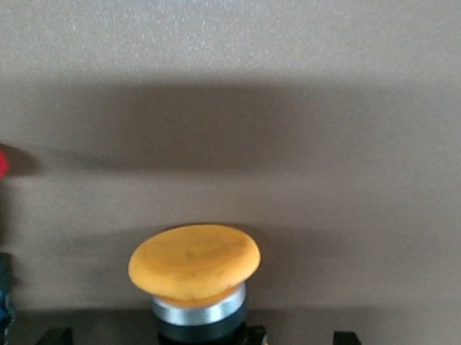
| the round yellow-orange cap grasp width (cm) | 4 |
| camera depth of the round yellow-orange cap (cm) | 12 |
